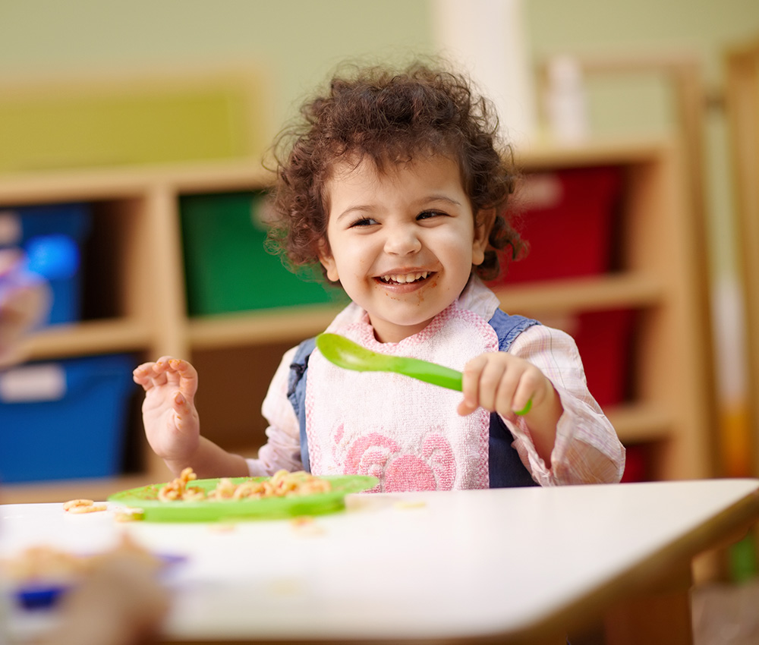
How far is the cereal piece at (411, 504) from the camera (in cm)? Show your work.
Opposite edges: (394, 505), (425, 505)
Physical size ~ 1.9 cm
Size in pixels = 425 - 394 = 31 px
Focal length ~ 1950 px
Distance = focal length * physical size / size in pixels = 1950 * 1.9 / 31 = 119.5 cm
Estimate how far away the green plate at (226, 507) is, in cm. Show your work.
Opposite edges: (110, 495), (372, 488)
Physical size ~ 15.6 cm
Size in pixels = sqrt((372 - 110)**2 + (495 - 488)**2) = 262 px
Distance = focal length * physical size / size in pixels = 1950 * 15.6 / 262 = 116.1 cm
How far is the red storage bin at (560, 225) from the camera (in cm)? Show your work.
Opposite edges: (499, 282), (621, 171)
Physical size ~ 18.9 cm
Size in pixels = sqrt((621 - 499)**2 + (282 - 171)**2) = 165 px
Distance = focal length * physical size / size in pixels = 1950 * 18.9 / 165 = 223.4 cm
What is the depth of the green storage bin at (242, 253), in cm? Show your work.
Opposite edges: (187, 297), (346, 298)
Physical size ~ 17.0 cm
Size in pixels = sqrt((346 - 187)**2 + (298 - 297)**2) = 159 px
Distance = focal length * physical size / size in pixels = 1950 * 17.0 / 159 = 208.5 cm
